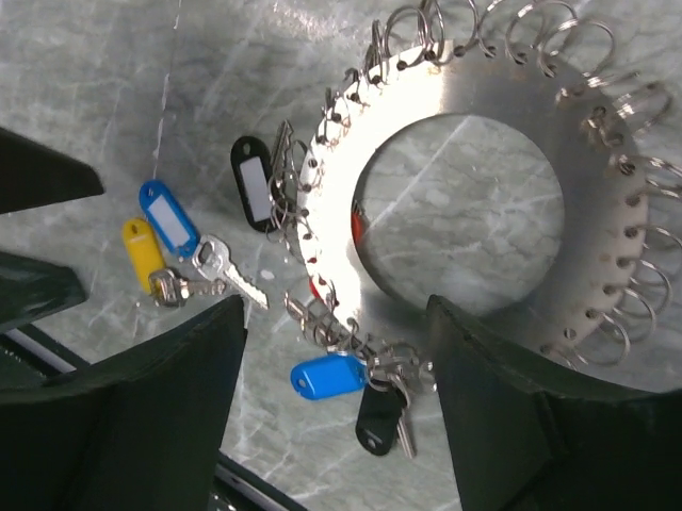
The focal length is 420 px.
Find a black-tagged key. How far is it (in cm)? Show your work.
Position in the image: (375, 418)
Edge pixels: (358, 413), (398, 423)
Size in pixels = √((398 − 358)² + (423 − 413)²) = 41 px
Physical size ≈ 2.2 cm
Distance from the camera = focal length × physical size ÷ size in pixels = 420 × 2.2 ÷ 41 = 22.5 cm
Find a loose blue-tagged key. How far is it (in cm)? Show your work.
Position in the image: (168, 216)
Edge pixels: (144, 183), (192, 254)
Size in pixels = √((192 − 144)² + (254 − 183)²) = 86 px
Physical size ≈ 4.9 cm
Distance from the camera = focal length × physical size ÷ size in pixels = 420 × 4.9 ÷ 86 = 23.9 cm
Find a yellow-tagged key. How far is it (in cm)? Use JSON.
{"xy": [140, 254], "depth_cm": 24.8}
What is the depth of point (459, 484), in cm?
10.6
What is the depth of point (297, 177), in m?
0.20
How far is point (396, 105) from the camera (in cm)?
17.2
